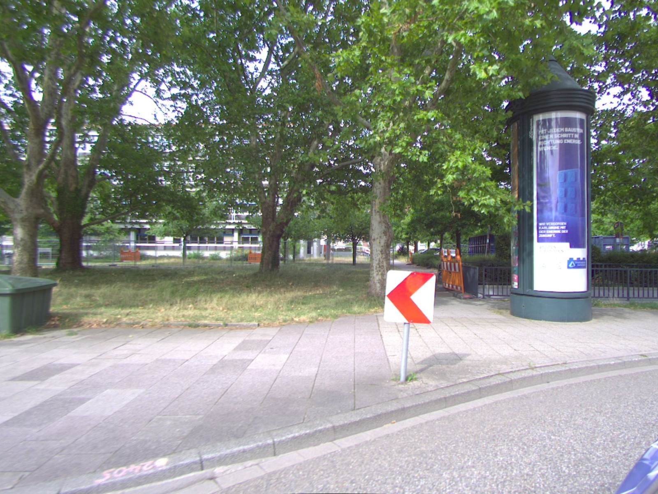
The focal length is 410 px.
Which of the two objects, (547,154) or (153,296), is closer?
(547,154)

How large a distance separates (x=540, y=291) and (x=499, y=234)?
10963 millimetres

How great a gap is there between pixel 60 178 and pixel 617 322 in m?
23.4

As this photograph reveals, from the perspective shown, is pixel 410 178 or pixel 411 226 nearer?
pixel 410 178

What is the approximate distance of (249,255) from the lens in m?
41.0

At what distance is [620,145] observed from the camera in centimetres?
1332

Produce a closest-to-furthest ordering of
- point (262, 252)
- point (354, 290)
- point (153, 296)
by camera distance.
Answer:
point (153, 296) → point (354, 290) → point (262, 252)

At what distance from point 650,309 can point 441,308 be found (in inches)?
186

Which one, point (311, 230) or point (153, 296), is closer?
point (153, 296)

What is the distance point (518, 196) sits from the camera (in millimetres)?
7797

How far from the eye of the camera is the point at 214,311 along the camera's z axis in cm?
817

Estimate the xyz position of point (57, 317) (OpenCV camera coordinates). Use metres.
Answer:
(-4.62, 1.16, 7.06)

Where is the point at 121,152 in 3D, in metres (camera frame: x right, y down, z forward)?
(-11.46, -5.04, 22.75)

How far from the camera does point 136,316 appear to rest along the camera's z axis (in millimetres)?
7141

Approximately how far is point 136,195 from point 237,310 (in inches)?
715

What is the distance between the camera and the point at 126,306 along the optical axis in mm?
8863

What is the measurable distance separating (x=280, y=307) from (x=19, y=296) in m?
4.48

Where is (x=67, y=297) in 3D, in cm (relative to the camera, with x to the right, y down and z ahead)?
(-631, 117, 999)

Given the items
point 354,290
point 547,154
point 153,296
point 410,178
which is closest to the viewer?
point 547,154

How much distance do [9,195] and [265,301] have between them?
7817 millimetres

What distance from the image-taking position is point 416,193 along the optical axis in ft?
72.4

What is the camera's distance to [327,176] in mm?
20337

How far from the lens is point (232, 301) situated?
366 inches
